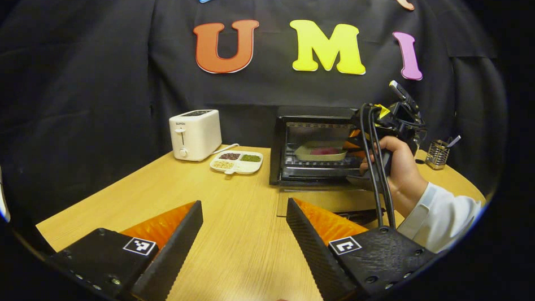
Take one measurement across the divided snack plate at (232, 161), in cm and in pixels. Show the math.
Physical size ≈ 15.8 cm
Edges: (211, 162), (261, 162)
Size in the image = 261 − 211 = 50 px
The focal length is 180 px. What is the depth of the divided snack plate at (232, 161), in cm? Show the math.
Distance from the camera = focal length × physical size ÷ size in the image = 180 × 15.8 ÷ 50 = 56.9 cm
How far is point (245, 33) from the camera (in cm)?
71.6
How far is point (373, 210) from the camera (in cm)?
26.5
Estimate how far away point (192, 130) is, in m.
0.536
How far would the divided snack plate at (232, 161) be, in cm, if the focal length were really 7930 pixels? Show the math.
Distance from the camera = focal length × physical size ÷ size in the image = 7930 × 15.8 ÷ 50 = 2505.9 cm
